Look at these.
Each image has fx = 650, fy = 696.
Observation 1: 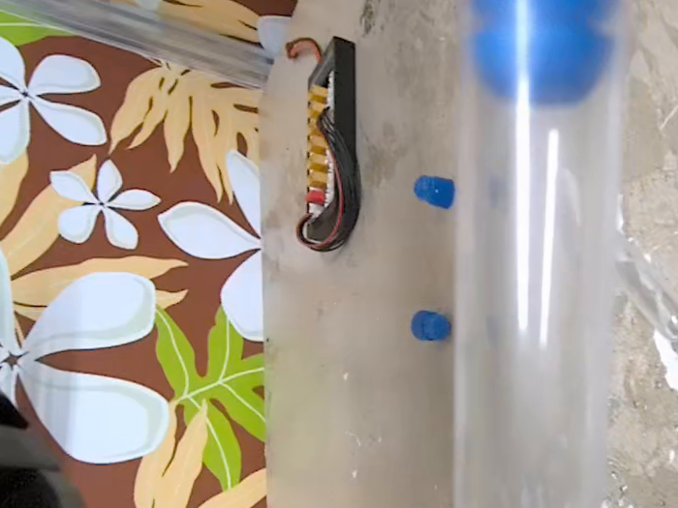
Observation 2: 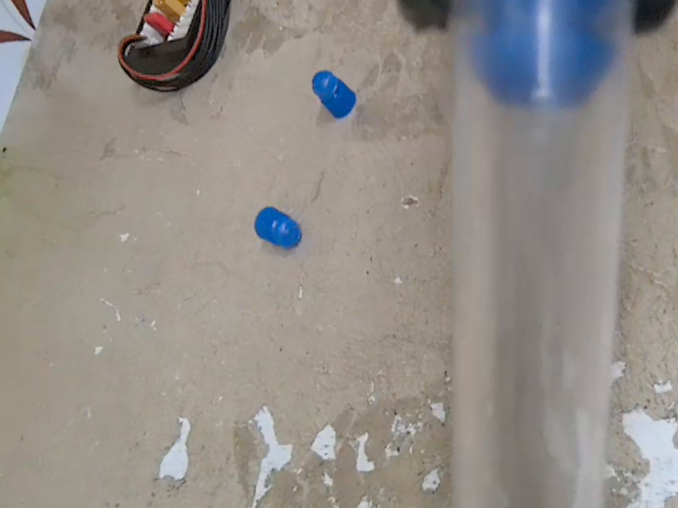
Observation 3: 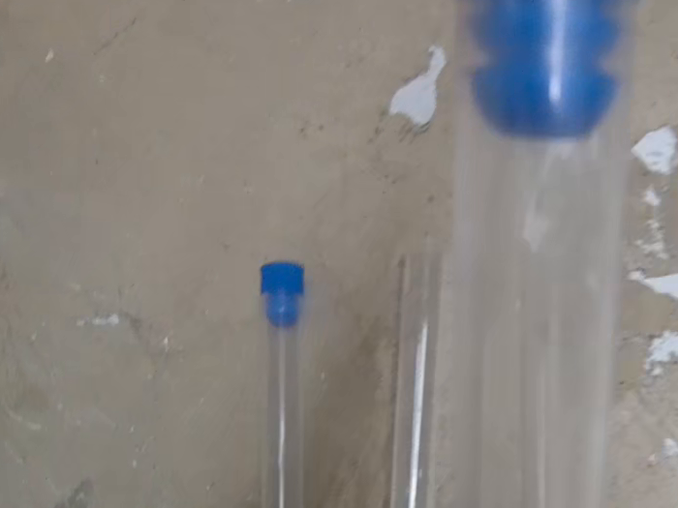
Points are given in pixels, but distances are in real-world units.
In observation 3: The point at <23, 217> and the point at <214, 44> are 12.9 cm apart.
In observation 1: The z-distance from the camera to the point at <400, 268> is 43.5 cm.
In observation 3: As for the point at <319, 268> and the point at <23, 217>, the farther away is the point at <23, 217>.
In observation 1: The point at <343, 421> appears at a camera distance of 49.8 cm.
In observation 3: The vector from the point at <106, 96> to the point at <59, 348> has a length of 11.8 cm.
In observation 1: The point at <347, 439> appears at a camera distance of 48.4 cm.
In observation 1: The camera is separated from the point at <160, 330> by 73.6 cm.
